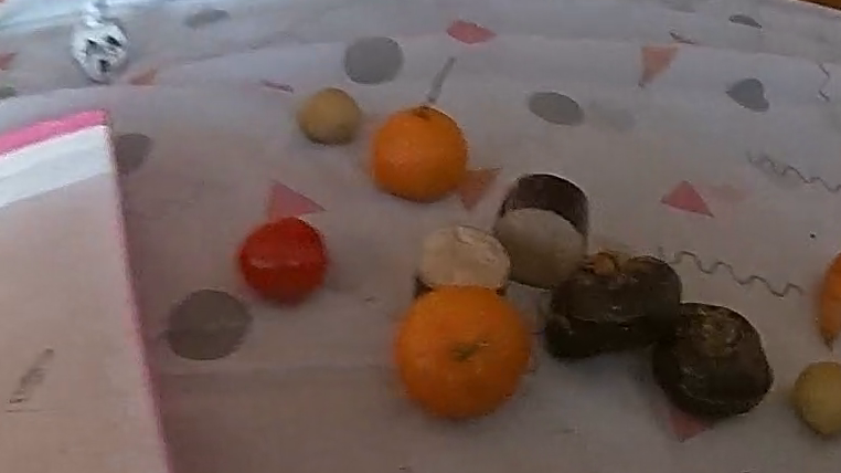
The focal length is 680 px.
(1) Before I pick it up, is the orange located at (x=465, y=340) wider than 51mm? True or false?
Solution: false
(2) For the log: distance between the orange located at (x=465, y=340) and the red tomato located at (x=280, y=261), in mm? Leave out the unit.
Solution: 72
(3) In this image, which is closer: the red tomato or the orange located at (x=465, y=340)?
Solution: orange
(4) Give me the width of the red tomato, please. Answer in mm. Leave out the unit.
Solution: 29
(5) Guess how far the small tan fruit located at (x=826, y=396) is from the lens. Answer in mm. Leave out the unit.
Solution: 214
